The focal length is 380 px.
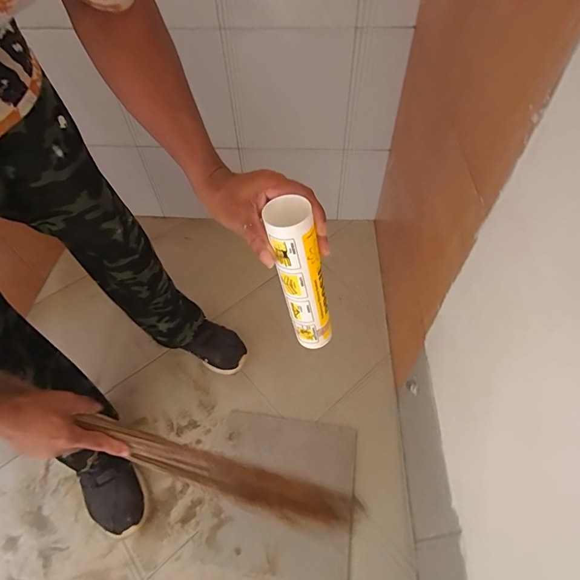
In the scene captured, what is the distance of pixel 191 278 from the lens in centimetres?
132.7

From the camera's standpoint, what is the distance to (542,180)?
0.38 metres

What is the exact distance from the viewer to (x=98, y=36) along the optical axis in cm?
40.0

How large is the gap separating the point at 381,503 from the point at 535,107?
0.79m

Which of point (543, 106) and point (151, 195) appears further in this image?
point (151, 195)

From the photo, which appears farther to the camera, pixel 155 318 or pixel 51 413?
pixel 155 318

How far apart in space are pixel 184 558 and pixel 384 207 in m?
1.13

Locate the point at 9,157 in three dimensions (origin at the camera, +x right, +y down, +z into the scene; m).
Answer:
(-0.387, -0.182, 0.518)

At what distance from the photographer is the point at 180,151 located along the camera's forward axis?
429 millimetres

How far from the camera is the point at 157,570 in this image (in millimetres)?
774

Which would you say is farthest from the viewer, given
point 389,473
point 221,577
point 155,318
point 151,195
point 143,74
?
point 151,195

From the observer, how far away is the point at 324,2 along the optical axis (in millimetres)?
901

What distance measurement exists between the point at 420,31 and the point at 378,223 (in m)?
0.61

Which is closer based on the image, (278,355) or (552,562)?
(552,562)

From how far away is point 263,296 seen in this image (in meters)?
1.26

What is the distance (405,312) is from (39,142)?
2.887 ft

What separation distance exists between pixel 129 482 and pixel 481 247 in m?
0.85

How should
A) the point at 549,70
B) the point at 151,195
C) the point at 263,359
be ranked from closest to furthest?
1. the point at 549,70
2. the point at 263,359
3. the point at 151,195

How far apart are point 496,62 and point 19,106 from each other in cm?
62.3

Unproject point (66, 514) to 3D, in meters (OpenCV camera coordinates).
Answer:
(-0.513, 0.515, 0.862)

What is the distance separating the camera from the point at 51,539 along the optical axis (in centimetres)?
82.7

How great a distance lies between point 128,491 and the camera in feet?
2.69

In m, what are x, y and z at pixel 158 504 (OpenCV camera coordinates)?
(-0.299, 0.485, 0.852)
